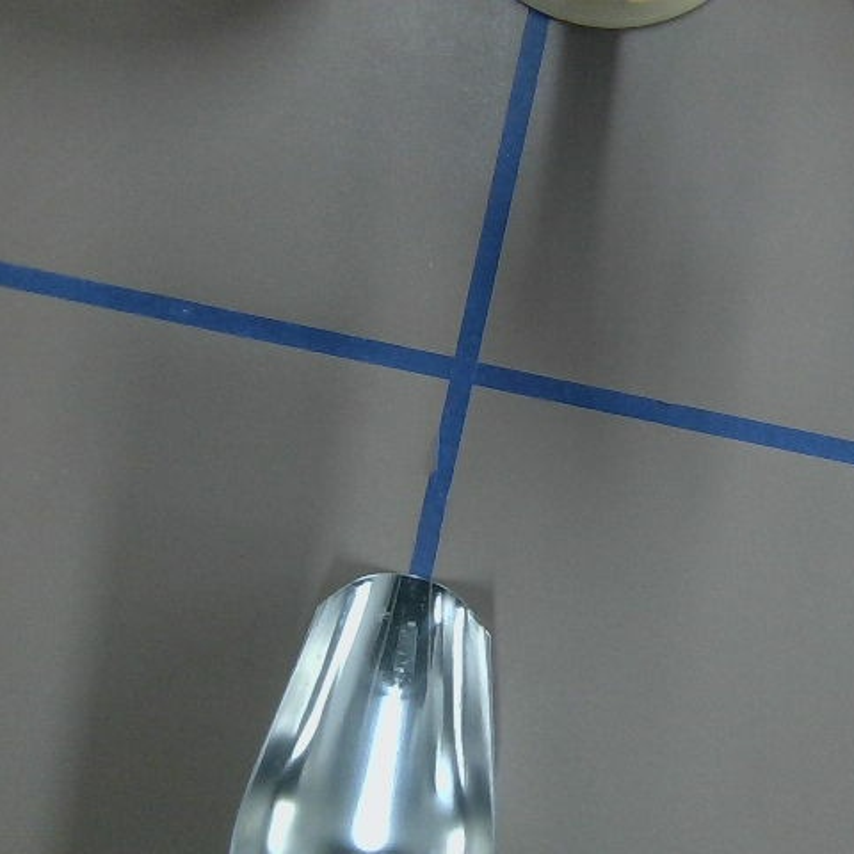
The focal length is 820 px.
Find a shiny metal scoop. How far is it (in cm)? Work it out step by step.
Location: (378, 755)
Edge pixels: (278, 713), (491, 713)
Size in pixels = 491 − 278 = 213 px
True size ≈ 8.4 cm
Depth = focal length × true size ÷ size in pixels = 820 × 8.4 ÷ 213 = 32.3 cm
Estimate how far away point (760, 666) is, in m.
0.355
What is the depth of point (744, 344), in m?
0.357
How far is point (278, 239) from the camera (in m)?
0.345
